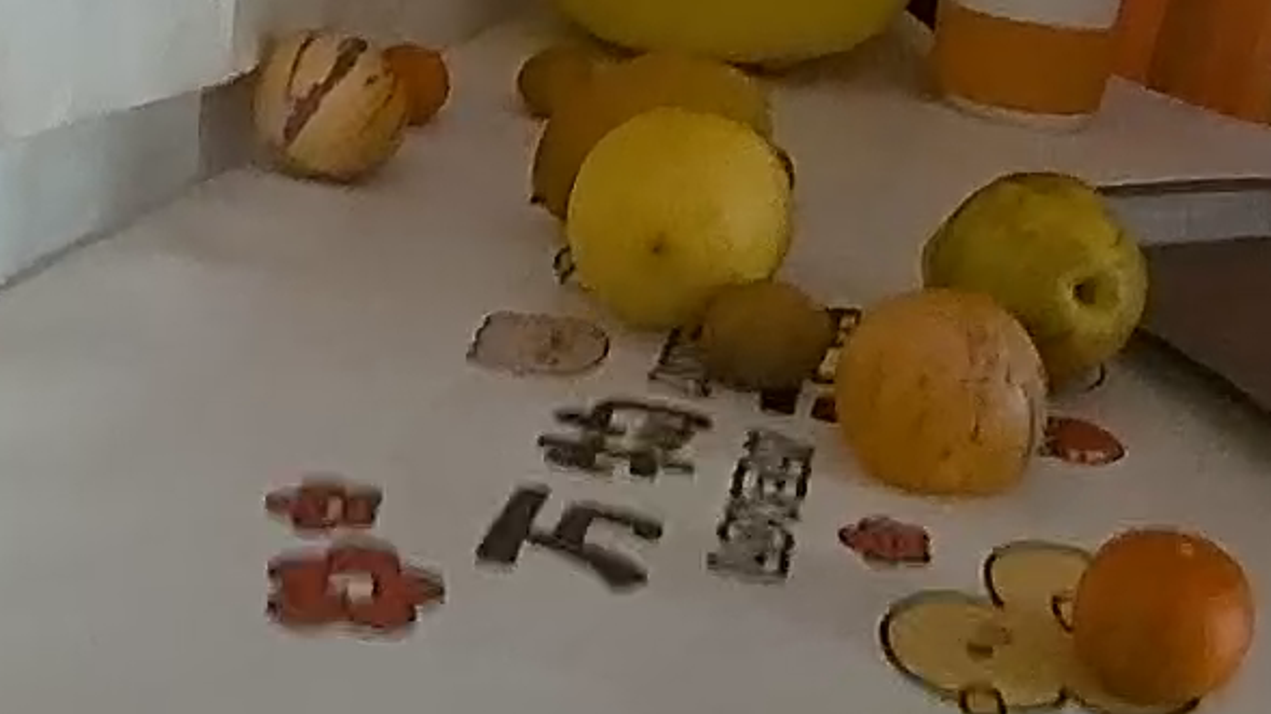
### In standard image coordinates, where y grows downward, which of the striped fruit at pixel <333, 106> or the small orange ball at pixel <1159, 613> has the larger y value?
the small orange ball

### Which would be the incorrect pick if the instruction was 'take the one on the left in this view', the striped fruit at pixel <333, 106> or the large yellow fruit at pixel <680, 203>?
the large yellow fruit

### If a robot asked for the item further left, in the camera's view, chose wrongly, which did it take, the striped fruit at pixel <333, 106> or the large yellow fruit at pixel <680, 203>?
the large yellow fruit

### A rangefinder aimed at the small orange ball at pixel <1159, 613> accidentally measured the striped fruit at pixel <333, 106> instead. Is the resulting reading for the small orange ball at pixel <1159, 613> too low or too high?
too high

